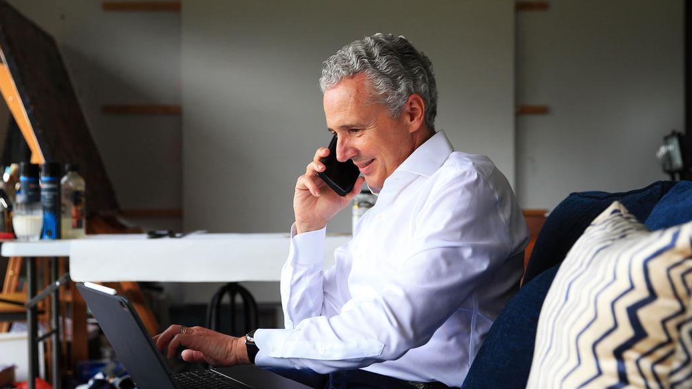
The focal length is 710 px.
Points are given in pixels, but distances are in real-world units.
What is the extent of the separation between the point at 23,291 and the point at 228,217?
1.58 meters

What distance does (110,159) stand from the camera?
4.95 meters

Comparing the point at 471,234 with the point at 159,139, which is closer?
the point at 471,234

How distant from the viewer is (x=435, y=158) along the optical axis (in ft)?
4.92

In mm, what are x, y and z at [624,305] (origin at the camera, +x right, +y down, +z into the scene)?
(252, 101, 649)

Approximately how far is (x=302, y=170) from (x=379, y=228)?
11.5 ft

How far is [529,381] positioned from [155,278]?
196 centimetres

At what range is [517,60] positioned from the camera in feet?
16.6

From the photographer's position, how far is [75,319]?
3.45m

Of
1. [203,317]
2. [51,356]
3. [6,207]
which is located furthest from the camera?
[203,317]

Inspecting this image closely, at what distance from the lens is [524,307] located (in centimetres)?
101

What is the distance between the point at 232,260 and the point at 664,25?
13.0 ft

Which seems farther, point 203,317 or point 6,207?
point 203,317

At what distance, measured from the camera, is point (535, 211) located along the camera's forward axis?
5065 millimetres

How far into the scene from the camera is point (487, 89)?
496 cm

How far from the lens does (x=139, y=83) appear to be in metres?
4.95

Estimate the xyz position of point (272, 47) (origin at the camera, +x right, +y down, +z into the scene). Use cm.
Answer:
(-51, -103, 494)

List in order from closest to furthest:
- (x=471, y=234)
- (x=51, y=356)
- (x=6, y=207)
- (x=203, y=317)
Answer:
(x=471, y=234), (x=6, y=207), (x=51, y=356), (x=203, y=317)

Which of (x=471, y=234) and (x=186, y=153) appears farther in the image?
(x=186, y=153)

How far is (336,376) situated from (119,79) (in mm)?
4010

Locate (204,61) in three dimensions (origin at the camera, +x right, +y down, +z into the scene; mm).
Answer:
(-988, -929, 4920)

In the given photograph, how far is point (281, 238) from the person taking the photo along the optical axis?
2.65 m

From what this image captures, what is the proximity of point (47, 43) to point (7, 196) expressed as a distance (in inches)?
74.7
